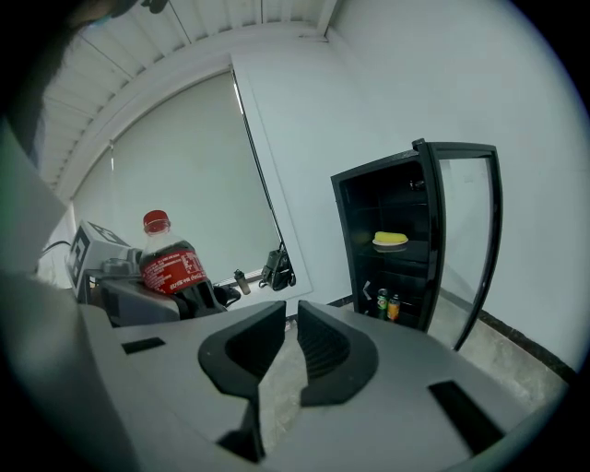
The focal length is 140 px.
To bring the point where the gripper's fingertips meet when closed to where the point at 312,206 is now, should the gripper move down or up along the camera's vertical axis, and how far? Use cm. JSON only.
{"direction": "up", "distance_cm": 25.9}

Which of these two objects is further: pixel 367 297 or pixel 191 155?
pixel 191 155

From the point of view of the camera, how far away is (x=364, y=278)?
68.1cm

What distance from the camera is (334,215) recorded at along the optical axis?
3.200 ft

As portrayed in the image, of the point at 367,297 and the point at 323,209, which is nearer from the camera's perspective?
the point at 367,297

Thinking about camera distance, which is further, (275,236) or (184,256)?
(275,236)

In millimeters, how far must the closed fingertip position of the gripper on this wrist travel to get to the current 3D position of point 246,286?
1182

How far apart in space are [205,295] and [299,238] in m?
0.911

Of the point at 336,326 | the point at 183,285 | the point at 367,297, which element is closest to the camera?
the point at 336,326

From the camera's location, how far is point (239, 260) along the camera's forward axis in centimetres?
123.3

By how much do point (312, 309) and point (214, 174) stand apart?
131.2 centimetres

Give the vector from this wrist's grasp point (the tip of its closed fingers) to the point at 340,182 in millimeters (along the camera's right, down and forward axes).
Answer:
(195, -278, 446)

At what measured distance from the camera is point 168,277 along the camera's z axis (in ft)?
0.287

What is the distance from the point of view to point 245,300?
1.063 meters

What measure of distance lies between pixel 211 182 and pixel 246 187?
1.065 feet

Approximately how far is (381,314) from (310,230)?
725mm

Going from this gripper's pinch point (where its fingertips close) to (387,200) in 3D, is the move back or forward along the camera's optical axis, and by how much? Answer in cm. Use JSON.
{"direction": "forward", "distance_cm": 55.1}

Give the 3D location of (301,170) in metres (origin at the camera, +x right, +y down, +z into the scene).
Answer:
(0.041, -0.451, 0.911)

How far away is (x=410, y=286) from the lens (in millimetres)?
663

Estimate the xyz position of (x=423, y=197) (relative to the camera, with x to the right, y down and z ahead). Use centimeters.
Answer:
(57.8, -17.0, 49.0)

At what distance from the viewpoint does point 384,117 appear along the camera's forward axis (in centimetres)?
69.8

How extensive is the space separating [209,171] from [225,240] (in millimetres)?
618

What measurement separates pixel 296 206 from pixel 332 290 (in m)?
0.755

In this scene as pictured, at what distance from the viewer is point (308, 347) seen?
0.091 meters

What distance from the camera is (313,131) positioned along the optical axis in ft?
2.795

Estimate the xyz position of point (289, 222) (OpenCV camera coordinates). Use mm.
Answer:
(-50, -90, 983)

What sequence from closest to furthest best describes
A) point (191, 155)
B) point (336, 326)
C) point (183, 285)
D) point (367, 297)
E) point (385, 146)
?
point (336, 326) < point (183, 285) < point (367, 297) < point (385, 146) < point (191, 155)
